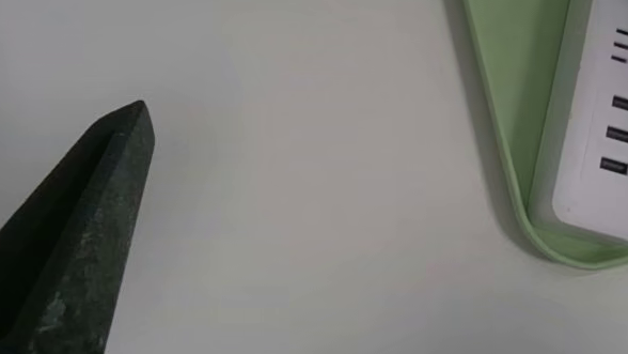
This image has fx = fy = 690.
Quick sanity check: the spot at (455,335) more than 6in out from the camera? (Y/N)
Y
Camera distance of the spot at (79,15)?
0.323m
